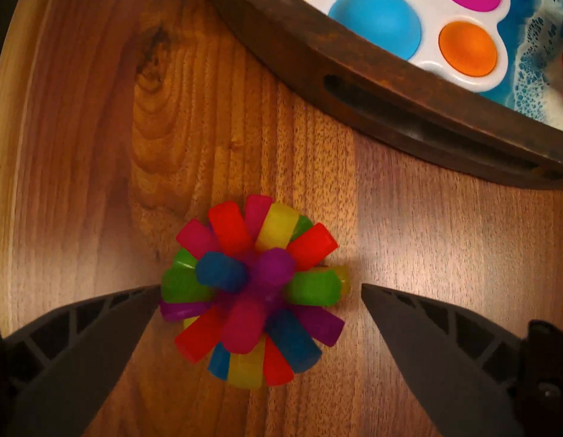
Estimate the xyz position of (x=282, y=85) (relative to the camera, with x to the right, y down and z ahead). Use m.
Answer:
(0.001, -0.074, 0.158)

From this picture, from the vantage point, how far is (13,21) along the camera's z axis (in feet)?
0.557

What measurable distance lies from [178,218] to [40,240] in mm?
96

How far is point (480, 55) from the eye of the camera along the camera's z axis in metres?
0.132

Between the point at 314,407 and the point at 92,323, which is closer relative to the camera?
the point at 92,323

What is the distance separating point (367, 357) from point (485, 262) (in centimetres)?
8.0

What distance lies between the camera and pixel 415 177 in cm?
15.3

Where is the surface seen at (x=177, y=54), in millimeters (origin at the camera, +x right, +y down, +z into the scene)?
(-62, -98, 162)

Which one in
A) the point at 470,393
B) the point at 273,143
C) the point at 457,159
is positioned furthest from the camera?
the point at 273,143

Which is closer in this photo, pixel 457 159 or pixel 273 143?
pixel 457 159

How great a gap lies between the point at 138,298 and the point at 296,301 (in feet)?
0.178

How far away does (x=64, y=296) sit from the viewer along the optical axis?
0.159 m

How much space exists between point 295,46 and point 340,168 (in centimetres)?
6.5

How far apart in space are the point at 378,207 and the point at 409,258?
1.22 inches

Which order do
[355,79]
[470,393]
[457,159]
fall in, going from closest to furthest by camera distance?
[470,393] < [355,79] < [457,159]

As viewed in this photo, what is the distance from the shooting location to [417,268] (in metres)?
0.150

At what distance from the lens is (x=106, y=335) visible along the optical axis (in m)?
0.074

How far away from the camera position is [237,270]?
0.303 feet

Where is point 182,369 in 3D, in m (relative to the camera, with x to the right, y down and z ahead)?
(-0.054, 0.084, 0.154)

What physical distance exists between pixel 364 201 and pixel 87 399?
14.0cm

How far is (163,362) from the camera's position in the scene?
155mm

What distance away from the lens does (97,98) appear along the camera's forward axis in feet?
0.535
